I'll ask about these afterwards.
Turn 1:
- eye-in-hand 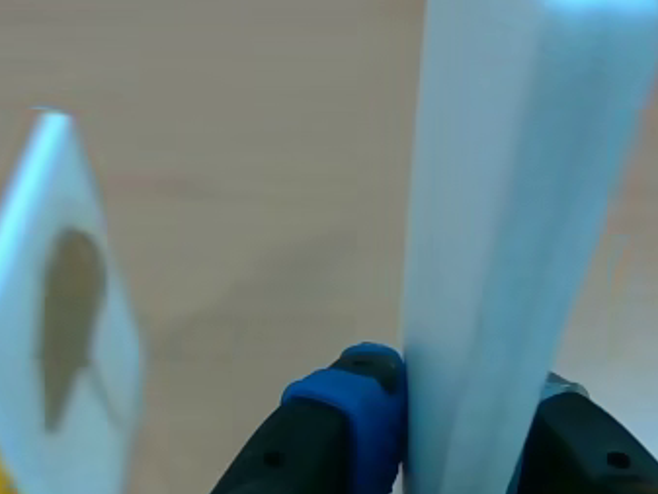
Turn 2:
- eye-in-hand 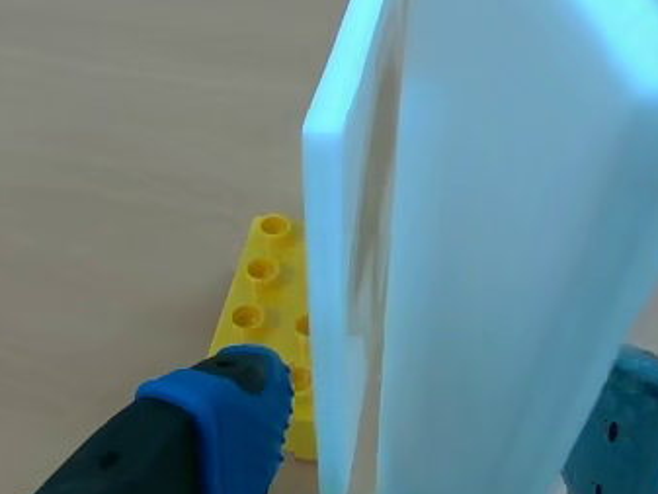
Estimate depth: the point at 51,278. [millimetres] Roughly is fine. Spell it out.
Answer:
Two hundred twenty-eight millimetres.
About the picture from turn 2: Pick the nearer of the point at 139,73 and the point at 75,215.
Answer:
The point at 75,215.
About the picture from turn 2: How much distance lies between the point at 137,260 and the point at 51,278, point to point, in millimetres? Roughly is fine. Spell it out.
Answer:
Twenty-five millimetres.
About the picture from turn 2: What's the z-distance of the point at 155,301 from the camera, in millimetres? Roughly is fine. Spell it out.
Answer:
Two hundred twenty-two millimetres.
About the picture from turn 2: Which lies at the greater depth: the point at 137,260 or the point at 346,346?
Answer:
The point at 137,260.
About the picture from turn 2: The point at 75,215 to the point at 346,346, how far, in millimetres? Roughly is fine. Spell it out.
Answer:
One hundred forty-eight millimetres.
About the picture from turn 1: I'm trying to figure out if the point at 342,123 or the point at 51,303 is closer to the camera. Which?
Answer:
The point at 51,303.
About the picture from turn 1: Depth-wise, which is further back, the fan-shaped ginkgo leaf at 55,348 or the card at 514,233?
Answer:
The fan-shaped ginkgo leaf.
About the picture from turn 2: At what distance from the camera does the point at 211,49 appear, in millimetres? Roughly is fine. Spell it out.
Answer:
Three hundred eleven millimetres.
